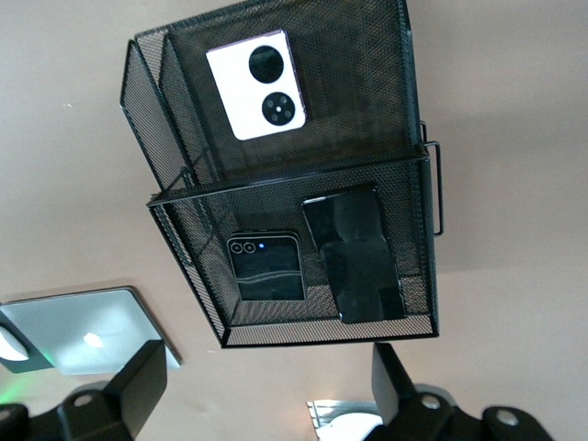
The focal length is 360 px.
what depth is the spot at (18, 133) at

0.482 metres

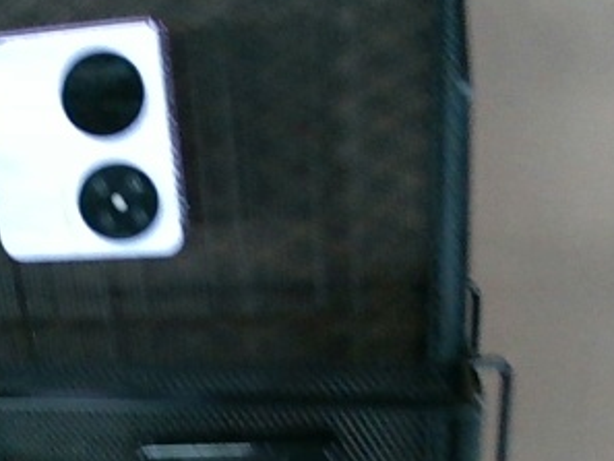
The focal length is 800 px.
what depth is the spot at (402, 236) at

0.380 metres

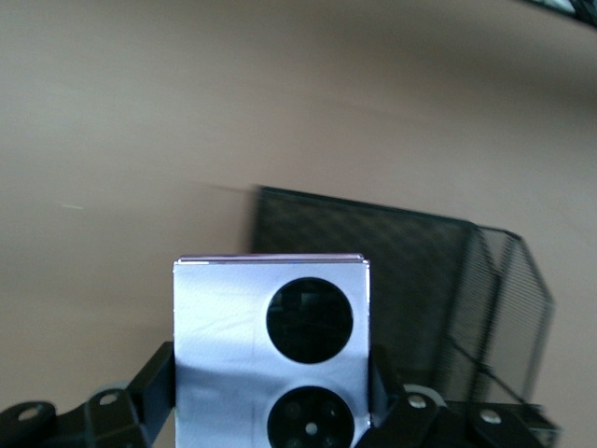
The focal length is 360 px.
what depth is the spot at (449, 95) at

0.377 metres

